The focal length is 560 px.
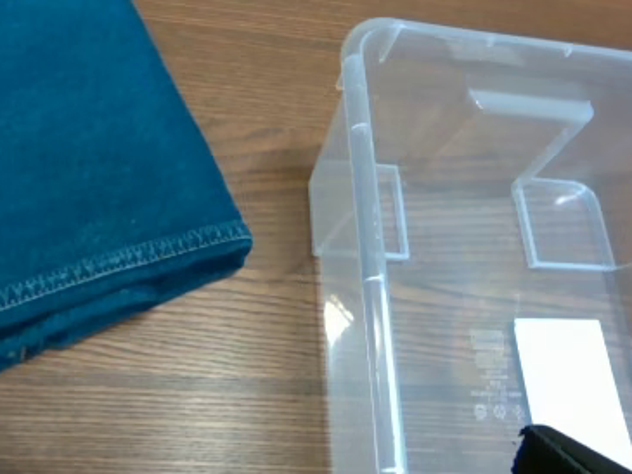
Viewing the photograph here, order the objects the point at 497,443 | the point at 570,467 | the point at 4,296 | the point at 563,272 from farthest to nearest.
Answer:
the point at 563,272, the point at 497,443, the point at 4,296, the point at 570,467

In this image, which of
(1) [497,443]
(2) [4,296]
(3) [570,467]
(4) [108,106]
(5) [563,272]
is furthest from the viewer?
(5) [563,272]

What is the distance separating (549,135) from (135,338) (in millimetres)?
311

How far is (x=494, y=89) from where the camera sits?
0.37 m

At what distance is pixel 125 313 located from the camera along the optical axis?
0.34 meters

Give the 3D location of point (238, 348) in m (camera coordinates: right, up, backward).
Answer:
(-0.051, -0.072, -0.359)

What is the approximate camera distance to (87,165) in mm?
315

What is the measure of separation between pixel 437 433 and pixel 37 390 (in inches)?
10.00

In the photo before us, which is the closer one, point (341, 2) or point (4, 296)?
point (4, 296)

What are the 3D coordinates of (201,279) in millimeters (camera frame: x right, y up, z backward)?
(-73, -27, -352)

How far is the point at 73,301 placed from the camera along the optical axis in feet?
0.92

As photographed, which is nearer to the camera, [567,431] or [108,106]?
[108,106]

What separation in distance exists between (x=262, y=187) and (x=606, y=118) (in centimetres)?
24.1

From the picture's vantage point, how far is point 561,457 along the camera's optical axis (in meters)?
0.09

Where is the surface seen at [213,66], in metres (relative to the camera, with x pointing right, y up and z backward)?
(-0.082, 0.136, -0.442)

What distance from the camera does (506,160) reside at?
1.419 feet

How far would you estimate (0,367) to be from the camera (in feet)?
1.00

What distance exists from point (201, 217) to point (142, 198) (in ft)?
0.12

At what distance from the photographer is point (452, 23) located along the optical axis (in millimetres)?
539

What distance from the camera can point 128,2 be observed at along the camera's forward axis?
1.253 ft

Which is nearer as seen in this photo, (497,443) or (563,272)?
(497,443)

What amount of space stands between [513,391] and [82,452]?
0.29 m

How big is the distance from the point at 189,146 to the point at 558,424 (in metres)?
0.31
